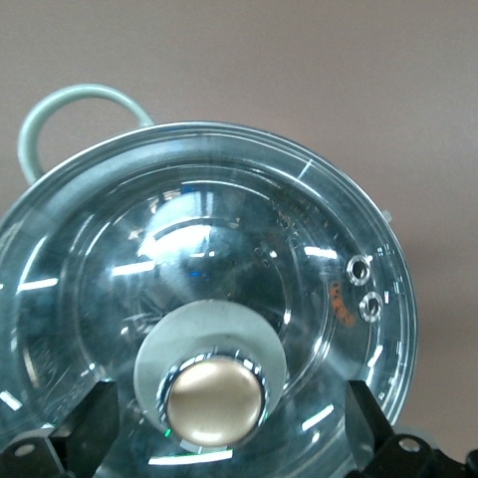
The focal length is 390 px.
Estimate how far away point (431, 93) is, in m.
0.353
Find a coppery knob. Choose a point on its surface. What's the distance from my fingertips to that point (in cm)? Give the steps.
Where the fingertips would meet: at (232, 389), depth ~ 16.4 cm
Coppery knob: at (215, 402), depth ~ 14.8 cm
Ahead = object depth - fingertip depth = 14.8 - 16.4 = -1.6 cm
Right of the fingertips ~ -0.6 cm
Down from the fingertips ~ -0.1 cm
Distance = sqrt(ahead**2 + right**2 + down**2) = sqrt((-1.6)**2 + (-0.6)**2 + (-0.1)**2) = 1.7 cm
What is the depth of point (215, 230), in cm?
21.1
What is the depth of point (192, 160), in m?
0.196
